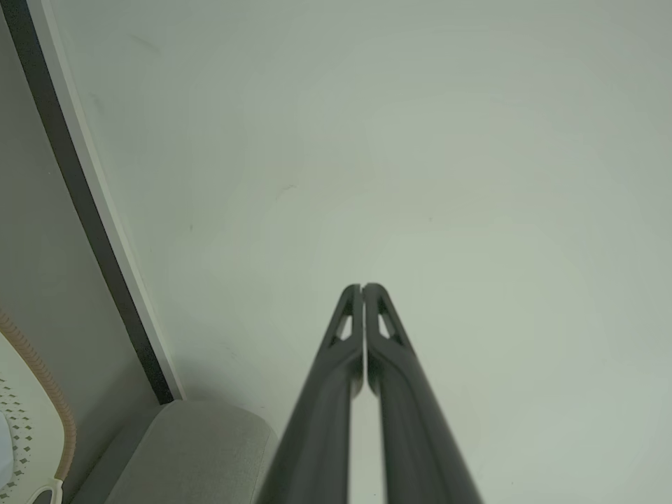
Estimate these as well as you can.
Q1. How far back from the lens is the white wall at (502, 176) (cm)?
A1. 53.5

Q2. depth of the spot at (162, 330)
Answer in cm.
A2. 74.3

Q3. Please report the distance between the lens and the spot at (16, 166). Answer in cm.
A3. 50.8

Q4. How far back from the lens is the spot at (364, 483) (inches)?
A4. 37.8

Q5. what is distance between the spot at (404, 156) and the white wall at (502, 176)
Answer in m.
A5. 0.160

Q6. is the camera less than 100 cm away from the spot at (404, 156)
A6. yes

